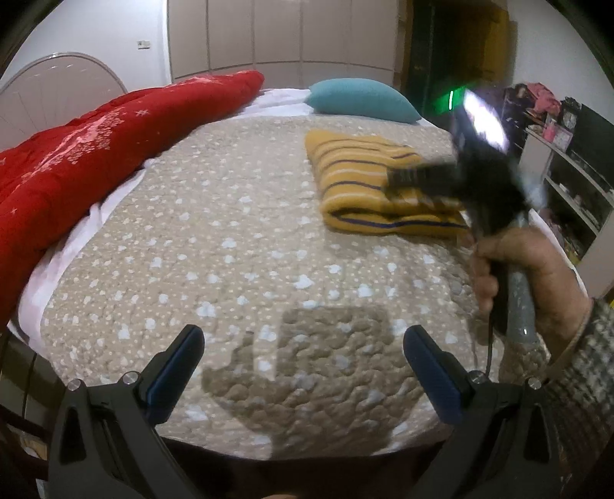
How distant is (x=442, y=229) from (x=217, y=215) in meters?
0.301

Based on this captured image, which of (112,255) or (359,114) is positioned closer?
(112,255)

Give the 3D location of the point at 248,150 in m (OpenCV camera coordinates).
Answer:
(-0.122, -0.233, 0.472)

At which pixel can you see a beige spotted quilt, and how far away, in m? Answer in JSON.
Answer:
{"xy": [230, 250], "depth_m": 0.255}

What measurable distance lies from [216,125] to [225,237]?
1.649 feet

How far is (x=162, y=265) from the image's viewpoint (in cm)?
23.5

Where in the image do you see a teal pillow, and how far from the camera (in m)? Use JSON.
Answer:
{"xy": [361, 100], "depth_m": 0.681}

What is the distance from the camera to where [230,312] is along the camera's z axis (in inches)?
7.80

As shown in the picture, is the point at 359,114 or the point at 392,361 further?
the point at 359,114

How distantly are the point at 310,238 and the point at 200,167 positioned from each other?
11.74 inches

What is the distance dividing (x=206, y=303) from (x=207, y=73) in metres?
2.385

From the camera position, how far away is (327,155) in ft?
1.015

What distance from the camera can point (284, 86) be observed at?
1744 mm

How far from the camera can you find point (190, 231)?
0.282 metres

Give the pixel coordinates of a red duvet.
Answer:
(96,154)

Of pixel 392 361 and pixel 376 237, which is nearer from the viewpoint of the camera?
pixel 392 361

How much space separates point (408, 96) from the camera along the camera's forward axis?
238.3cm

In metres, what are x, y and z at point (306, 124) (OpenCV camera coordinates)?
(0.005, -0.362, 0.575)

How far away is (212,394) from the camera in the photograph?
0.152 m

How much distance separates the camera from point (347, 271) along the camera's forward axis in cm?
23.5
